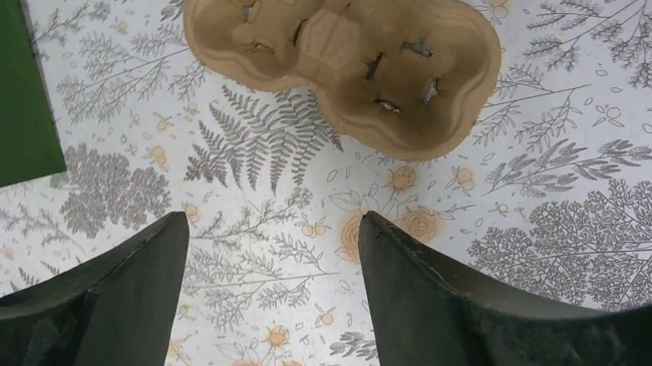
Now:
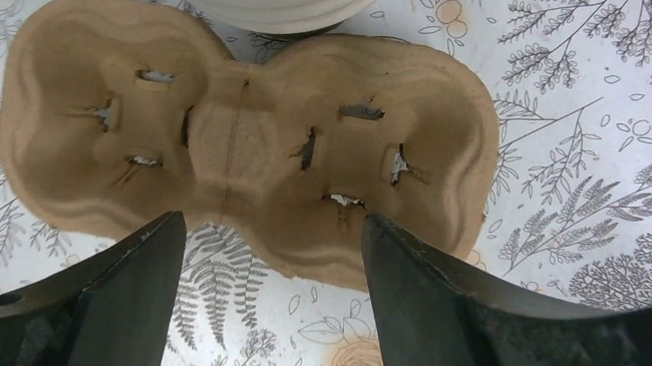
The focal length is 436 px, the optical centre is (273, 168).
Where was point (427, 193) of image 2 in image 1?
[444, 105]
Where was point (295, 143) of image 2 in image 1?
[368, 55]
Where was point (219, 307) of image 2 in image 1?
[280, 164]
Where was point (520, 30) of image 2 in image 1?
[544, 23]
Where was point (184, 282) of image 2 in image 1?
[260, 140]
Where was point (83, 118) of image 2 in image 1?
[236, 7]
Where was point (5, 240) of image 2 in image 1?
[152, 82]
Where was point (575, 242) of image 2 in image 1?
[543, 183]
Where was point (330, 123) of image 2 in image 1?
[393, 52]
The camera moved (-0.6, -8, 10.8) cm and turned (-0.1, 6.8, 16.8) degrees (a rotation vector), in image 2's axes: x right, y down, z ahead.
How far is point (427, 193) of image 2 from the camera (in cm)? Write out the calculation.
In image 1: (444, 105)
Lens distortion: small
With the camera's turn undone = (444, 105) rotated by (0.1, -6.8, -16.8) degrees = (363, 69)
Parallax in y = 69 - 193 = -124 px
Pixels from centre = 69 - 168 = -99 px
Depth = (focal length * move down - pixels from centre * move ahead) / parallax = (436 * (-8) - (-99) * 10.8) / (-124) = (-3488 - (-1069.2)) / (-124) = -2418.8 / (-124) = 19.5 cm
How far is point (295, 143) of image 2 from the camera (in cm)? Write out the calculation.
In image 1: (368, 55)
Lens distortion: small
With the camera's turn undone = (368, 55) rotated by (0.1, -6.8, -16.8) degrees = (280, 41)
Parallax in y = 41 - 143 = -102 px
Pixels from centre = 41 - 168 = -127 px
Depth = (focal length * move down - pixels from centre * move ahead) / parallax = (436 * (-8) - (-127) * 10.8) / (-102) = (-3488 - (-1371.6)) / (-102) = -2116.4 / (-102) = 20.7 cm
